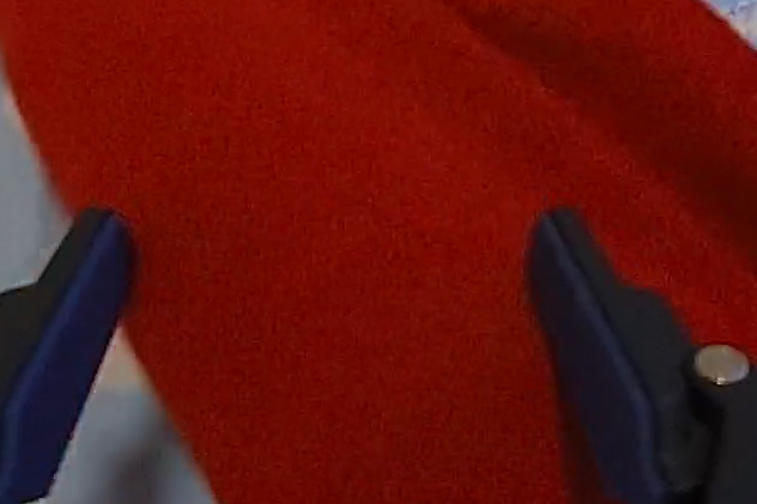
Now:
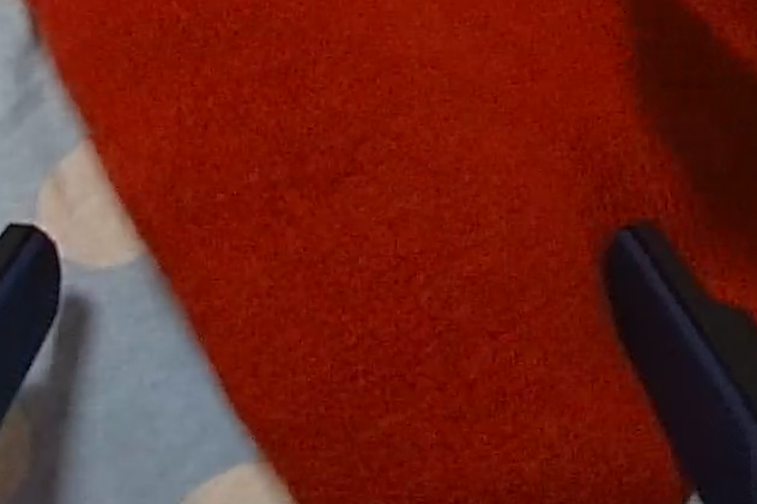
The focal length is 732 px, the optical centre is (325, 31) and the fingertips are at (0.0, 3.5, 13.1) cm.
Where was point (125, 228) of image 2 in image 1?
[130, 358]
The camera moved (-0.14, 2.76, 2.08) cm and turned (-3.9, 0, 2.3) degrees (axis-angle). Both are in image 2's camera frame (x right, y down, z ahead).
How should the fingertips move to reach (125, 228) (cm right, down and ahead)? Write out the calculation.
Same point in image 1: (130, 358)
Lens distortion: too large to triangulate
Depth ≈ 13.4 cm
Right of the camera ≈ -3.9 cm
Down from the camera ≈ 3.8 cm
Offset = (right, down, depth) - fingertips = (-3.9, 3.8, 13.4) - (0.0, 3.5, 13.1) = (-3.9, 0.3, 0.3) cm
Between the fingers? maybe
